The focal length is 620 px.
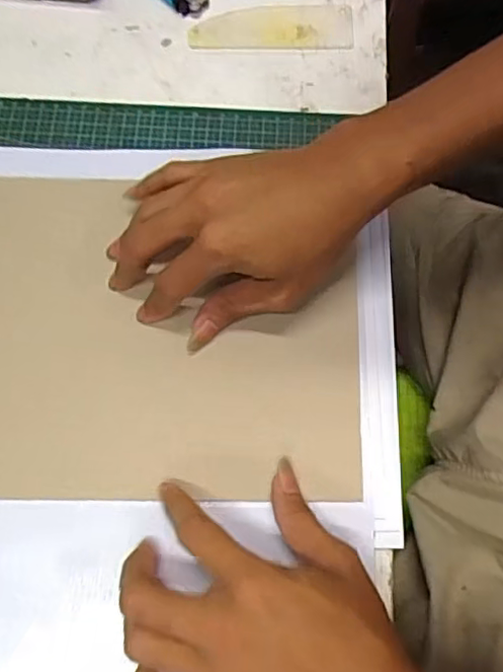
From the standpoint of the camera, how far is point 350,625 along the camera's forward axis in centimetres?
27.0

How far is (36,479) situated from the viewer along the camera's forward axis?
0.359 m

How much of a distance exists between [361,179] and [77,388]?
0.207 m

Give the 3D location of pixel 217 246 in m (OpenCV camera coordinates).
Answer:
(-0.017, -0.045, 0.322)

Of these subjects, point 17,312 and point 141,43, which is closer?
point 17,312

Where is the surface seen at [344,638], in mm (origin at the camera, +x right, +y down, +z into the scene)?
(42, 134, 266)

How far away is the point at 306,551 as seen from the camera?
0.307m

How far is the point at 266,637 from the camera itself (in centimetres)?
26.4

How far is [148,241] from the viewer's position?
0.348 metres

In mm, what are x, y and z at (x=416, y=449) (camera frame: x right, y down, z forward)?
(157, 108, 571)

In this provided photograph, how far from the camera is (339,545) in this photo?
1.005 ft

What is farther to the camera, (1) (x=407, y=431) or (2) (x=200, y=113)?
(1) (x=407, y=431)

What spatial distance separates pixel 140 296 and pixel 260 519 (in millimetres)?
157

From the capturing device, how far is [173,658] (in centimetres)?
27.7

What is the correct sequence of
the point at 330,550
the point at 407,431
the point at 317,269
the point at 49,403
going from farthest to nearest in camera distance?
the point at 407,431
the point at 49,403
the point at 317,269
the point at 330,550

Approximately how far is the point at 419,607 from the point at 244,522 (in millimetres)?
187

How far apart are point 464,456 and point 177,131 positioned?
32.0cm

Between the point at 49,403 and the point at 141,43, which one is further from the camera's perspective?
the point at 141,43

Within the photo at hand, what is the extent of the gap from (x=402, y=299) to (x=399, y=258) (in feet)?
0.129

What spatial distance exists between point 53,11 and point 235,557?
44.2 cm

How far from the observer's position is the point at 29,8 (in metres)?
0.509

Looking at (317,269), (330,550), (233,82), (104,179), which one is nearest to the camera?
(330,550)

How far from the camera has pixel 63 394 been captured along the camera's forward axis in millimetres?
381
